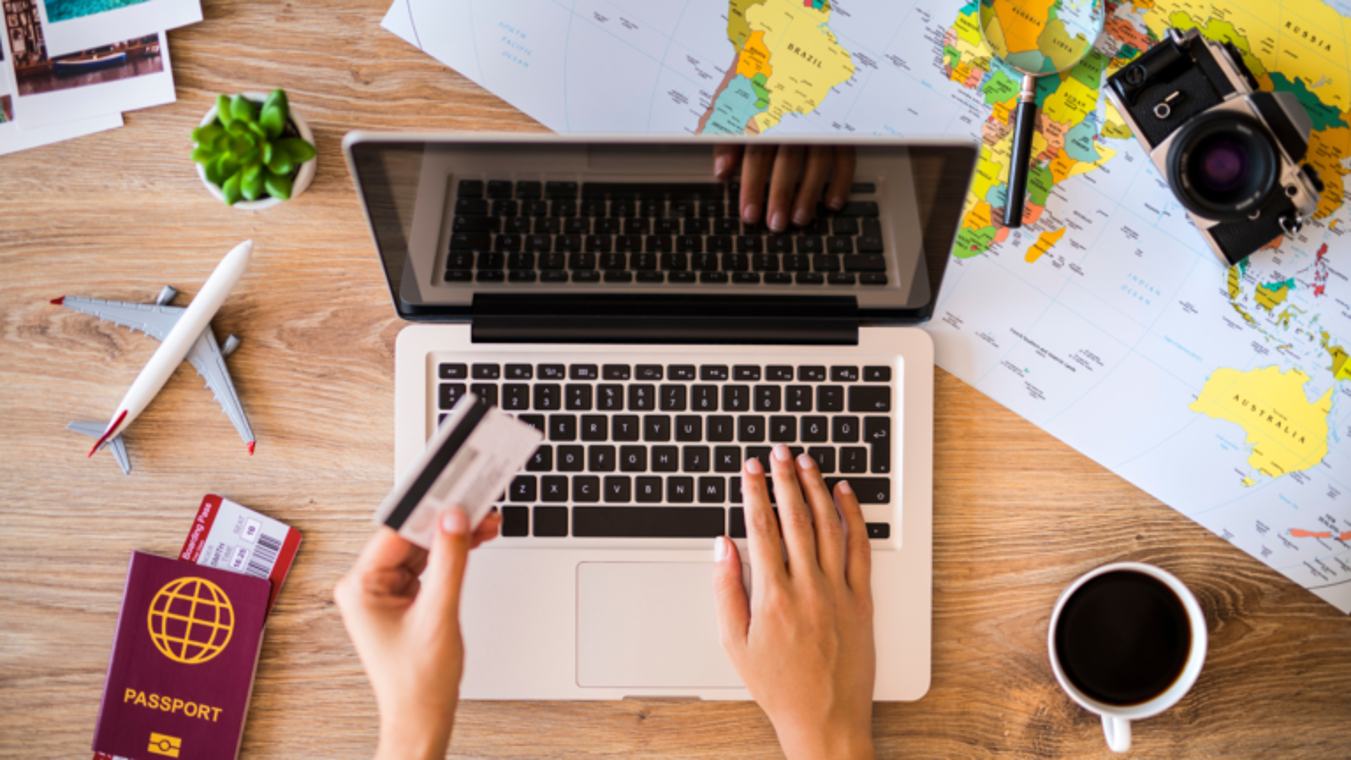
### Is the white coffee mug more than 12cm wide, edge to edge?
no

### What is the length of the black keyboard at (676, 438) at its widest or tallest, whichever is longer? Answer in centimetres.
~26.9cm

### how long is the black camera actually, not in the image
Answer in centimetres.
~13.7cm

### Does the white toy airplane fit in 9cm of space side to side?
no

### how long the white credit card at (460, 470) in real life
Answer in centimetres.
~8.1cm

### Estimate how far the white credit card at (460, 470) lies from the white coffee mug at (1158, 702) in the physical scene. Answer in centimetres.
~40.7cm

### Distance from camera: which is greater, the silver laptop or the white credit card at (460, 470)?
the silver laptop

